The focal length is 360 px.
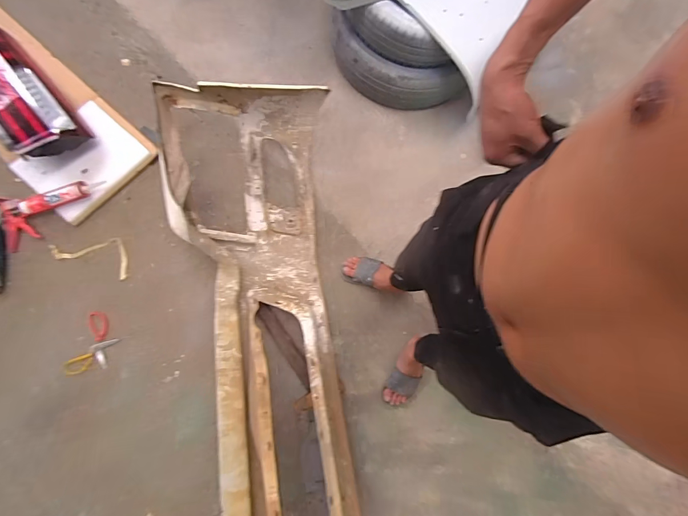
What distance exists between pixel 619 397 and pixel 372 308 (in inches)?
43.67

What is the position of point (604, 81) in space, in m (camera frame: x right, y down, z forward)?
(1.072, -0.723, 1.470)

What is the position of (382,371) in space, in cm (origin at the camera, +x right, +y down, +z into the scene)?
(13.7, 40.6, 127.7)

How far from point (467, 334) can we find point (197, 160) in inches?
46.27

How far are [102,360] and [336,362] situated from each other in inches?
32.98

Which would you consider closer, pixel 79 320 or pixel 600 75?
pixel 79 320

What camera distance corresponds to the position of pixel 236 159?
4.435 feet

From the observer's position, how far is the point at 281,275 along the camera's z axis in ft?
4.326

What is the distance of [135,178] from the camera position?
1.414m

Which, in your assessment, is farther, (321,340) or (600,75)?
(600,75)

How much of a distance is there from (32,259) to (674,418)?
177.4cm

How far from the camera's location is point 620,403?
0.233 meters

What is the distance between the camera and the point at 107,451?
1.228m

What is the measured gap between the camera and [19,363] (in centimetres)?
128.8

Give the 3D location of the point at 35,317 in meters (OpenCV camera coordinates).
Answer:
(-1.140, 0.220, 1.324)

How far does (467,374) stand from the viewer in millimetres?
507

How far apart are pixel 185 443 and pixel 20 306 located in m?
0.804

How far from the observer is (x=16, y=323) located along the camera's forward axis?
1.316 metres

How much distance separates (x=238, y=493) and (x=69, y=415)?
0.735 m

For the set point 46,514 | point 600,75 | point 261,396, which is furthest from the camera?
point 600,75

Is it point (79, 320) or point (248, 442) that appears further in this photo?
point (79, 320)

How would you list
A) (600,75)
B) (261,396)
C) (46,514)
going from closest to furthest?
1. (261,396)
2. (46,514)
3. (600,75)

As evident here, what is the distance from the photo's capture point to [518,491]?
4.079 ft
